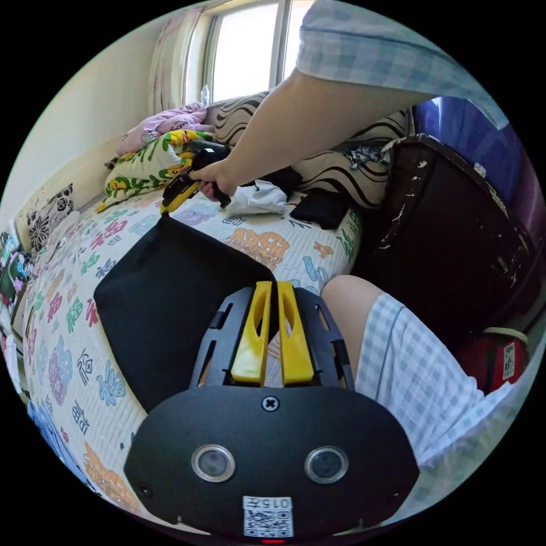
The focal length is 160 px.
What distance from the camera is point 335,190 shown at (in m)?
0.69

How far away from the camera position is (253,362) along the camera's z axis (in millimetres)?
66

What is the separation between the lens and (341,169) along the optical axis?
2.044ft

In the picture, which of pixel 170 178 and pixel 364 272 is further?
pixel 170 178

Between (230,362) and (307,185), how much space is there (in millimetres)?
877

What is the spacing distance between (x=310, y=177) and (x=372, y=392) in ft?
2.84

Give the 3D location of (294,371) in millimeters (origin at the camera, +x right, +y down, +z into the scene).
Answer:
(9, 41, 63)

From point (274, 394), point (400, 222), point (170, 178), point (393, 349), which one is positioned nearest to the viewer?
point (274, 394)

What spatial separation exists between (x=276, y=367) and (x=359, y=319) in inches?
6.73

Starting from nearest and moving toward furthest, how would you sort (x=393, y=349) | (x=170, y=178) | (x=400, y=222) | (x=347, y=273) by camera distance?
(x=393, y=349), (x=400, y=222), (x=347, y=273), (x=170, y=178)

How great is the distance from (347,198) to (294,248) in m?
0.49

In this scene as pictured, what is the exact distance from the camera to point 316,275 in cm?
39.7

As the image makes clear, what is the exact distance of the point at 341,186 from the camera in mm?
664

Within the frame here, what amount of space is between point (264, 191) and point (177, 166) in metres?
0.80

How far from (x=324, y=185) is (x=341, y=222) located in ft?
0.83

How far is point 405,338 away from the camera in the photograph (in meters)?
0.18

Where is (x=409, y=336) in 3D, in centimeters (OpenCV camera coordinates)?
(20.7, 8.8, 18.4)

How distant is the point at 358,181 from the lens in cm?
61.7

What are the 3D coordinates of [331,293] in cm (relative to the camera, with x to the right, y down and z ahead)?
(12.4, 3.1, 33.6)

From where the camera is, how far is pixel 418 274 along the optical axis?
0.39 m

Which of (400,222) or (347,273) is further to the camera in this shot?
(347,273)

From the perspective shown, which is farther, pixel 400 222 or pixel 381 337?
pixel 400 222

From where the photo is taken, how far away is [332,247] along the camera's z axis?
49.5 cm
